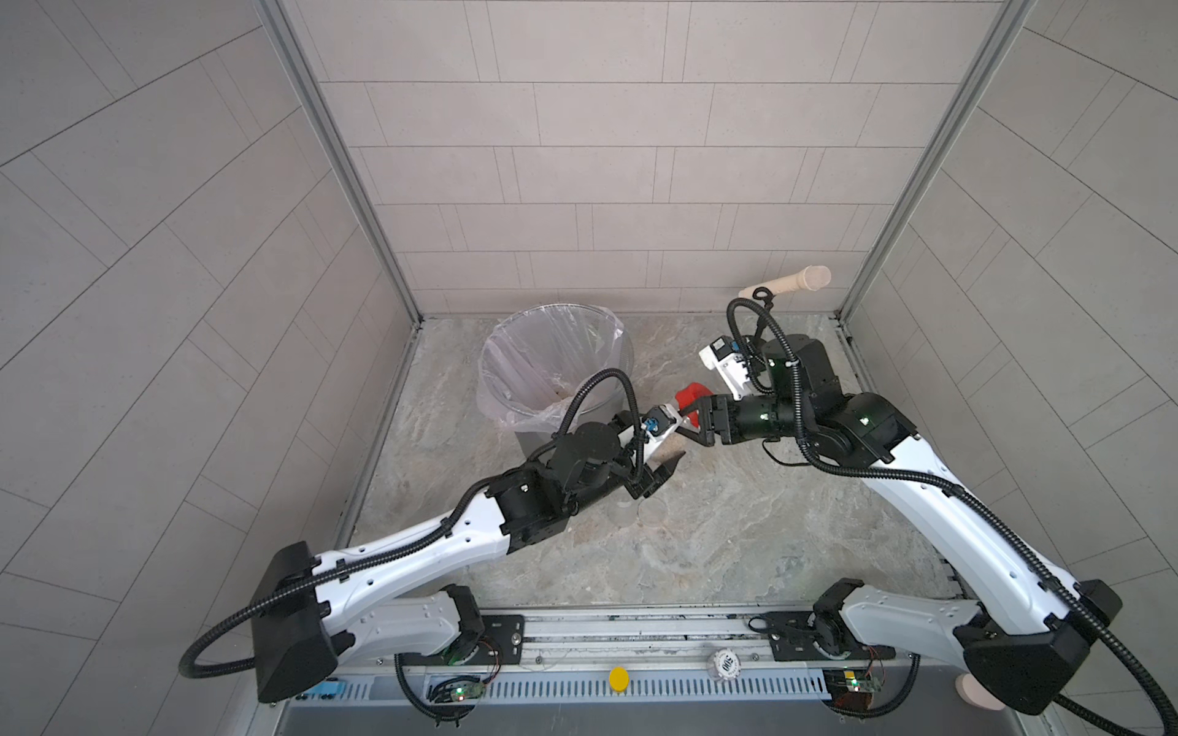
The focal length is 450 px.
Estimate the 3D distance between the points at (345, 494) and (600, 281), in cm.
75.5
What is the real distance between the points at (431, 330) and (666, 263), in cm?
63.9
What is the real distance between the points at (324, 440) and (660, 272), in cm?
83.4
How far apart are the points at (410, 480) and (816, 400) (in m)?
0.793
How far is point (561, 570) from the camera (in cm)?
81.7
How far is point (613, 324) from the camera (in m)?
0.823
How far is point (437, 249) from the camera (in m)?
1.096
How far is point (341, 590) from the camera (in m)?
0.410
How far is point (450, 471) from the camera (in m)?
0.936
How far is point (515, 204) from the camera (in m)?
1.014
